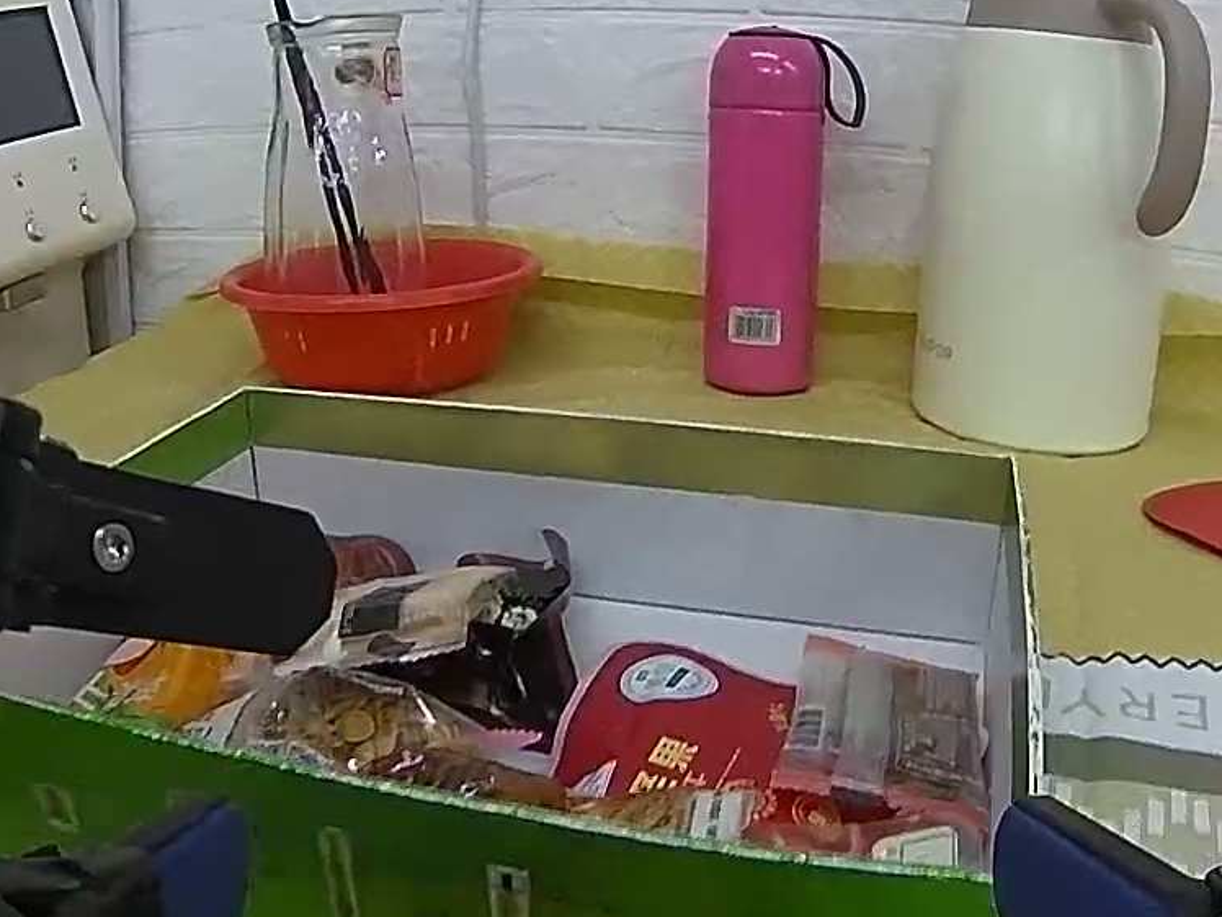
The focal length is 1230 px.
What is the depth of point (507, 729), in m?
0.315
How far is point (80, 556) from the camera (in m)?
0.124
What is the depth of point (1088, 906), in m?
0.106
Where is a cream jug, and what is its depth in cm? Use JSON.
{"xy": [1080, 84], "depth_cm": 52.6}
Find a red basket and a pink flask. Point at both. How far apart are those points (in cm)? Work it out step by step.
Red basket: at (437, 335), depth ≈ 63.8 cm
Pink flask: at (771, 77), depth ≈ 61.2 cm
Offset across the image ≈ 22.2 cm
Depth offset = 63.8 − 61.2 = 2.6 cm
Straight-line distance = √(offset across the image² + depth offset²) = √(22.2² + 2.6²) = 22.4 cm
